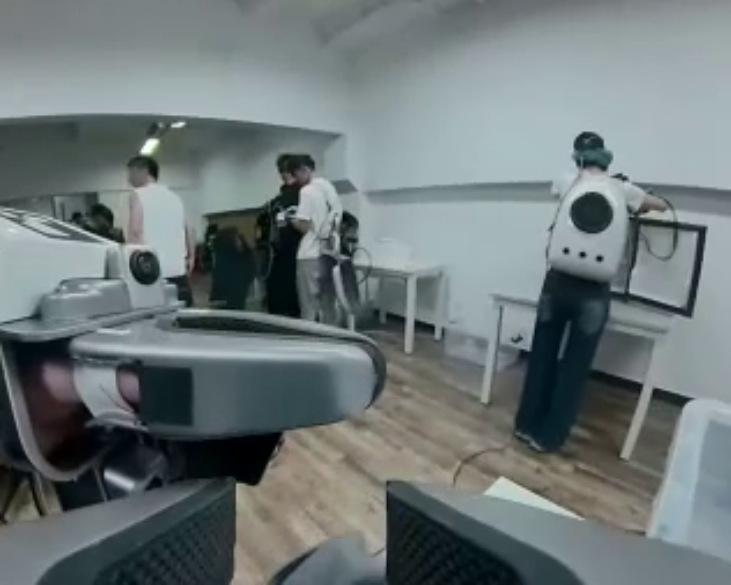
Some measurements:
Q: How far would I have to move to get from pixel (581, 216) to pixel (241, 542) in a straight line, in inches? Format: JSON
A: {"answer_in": 77.5}
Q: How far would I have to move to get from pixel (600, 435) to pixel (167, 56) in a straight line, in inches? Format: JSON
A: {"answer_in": 165.1}
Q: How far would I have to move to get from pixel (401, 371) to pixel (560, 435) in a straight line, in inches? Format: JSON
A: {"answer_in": 51.4}
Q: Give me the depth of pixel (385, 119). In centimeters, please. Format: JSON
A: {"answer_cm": 348.9}
